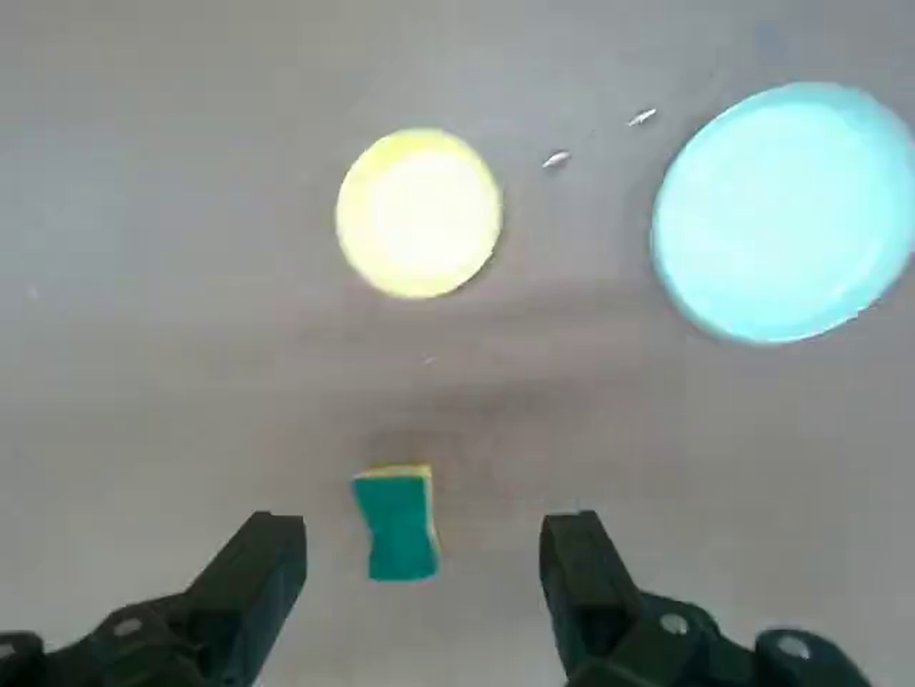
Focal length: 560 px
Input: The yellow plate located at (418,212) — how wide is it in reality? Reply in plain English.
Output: About 0.124 m, judging by the image.
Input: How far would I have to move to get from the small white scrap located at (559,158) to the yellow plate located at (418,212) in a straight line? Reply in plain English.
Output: That's roughly 0.118 m.
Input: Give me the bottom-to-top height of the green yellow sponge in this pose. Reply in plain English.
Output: Its top is 0.031 m up.
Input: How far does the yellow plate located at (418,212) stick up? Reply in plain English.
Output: I'd say 0.041 m.
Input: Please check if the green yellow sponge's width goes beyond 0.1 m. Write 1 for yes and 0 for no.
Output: 0
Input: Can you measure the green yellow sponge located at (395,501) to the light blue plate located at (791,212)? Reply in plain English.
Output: It's about 0.396 m.
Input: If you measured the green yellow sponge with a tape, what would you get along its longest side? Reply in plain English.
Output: 0.105 m end to end.
